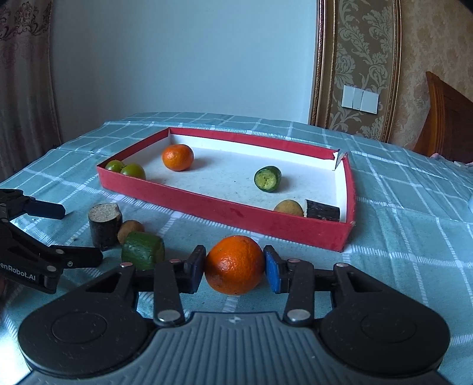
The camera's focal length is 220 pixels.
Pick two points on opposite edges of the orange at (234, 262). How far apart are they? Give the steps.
True span ≈ 3.6 cm
Edge pixels: (233, 295), (235, 235)
Span in pixels = √((235 - 233)² + (295 - 235)²) = 60 px
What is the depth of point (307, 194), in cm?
27.9
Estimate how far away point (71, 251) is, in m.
0.14
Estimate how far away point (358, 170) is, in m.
0.36
